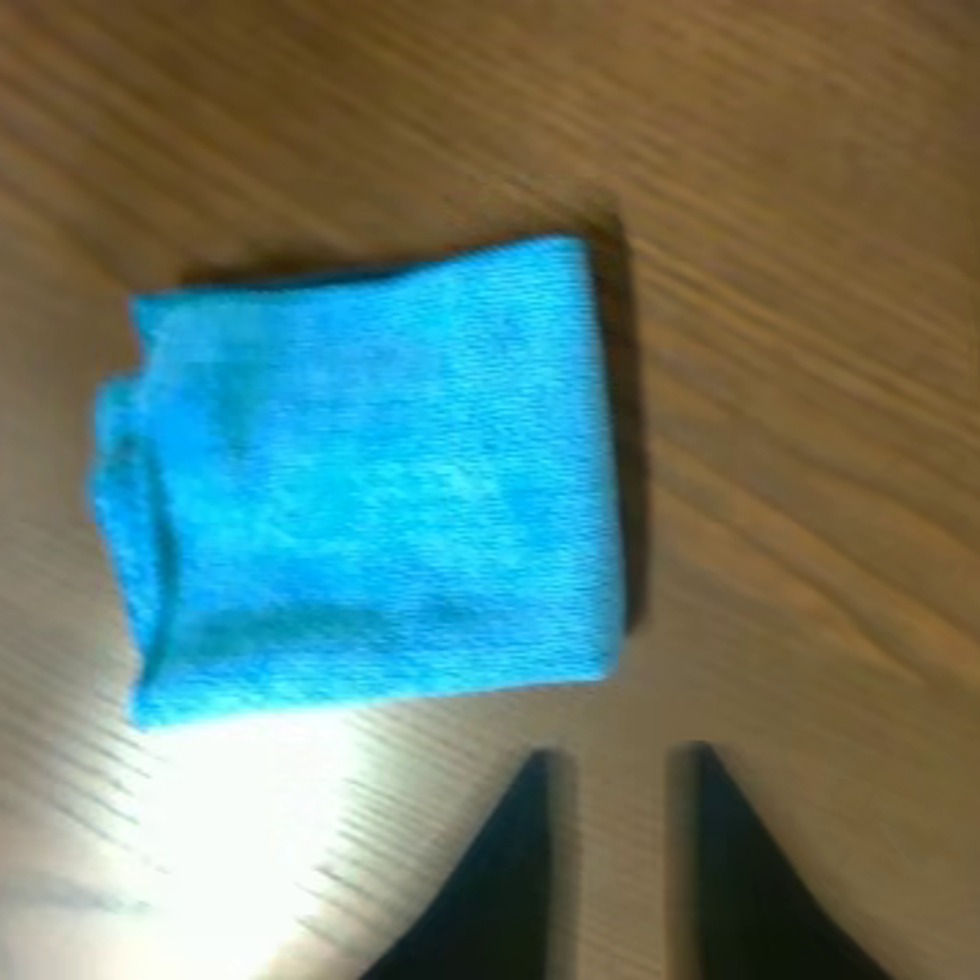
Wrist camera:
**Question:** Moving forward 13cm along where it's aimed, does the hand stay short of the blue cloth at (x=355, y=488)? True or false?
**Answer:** true

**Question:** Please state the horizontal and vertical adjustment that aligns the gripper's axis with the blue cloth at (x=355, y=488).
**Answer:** 8cm to the left; 4cm down.

